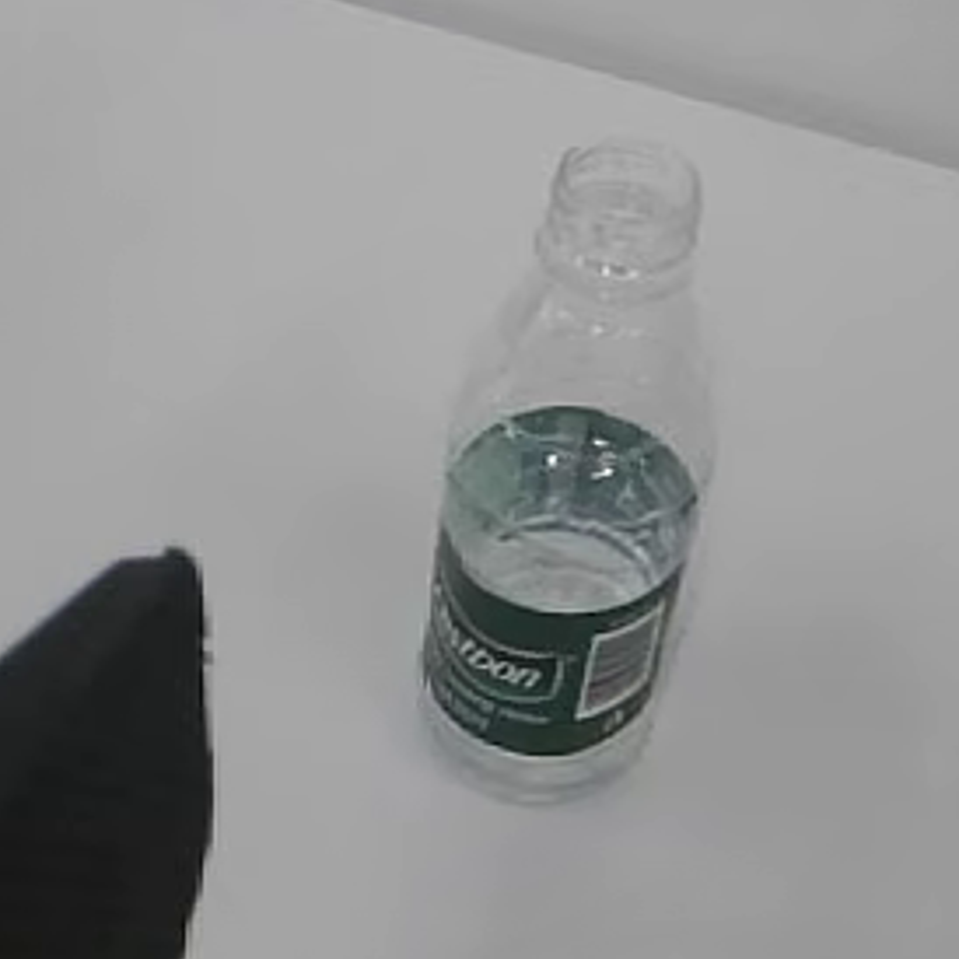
**Does a 130 millimeters opening suffice to grasp the bottle across its width? Return a boolean.**
true

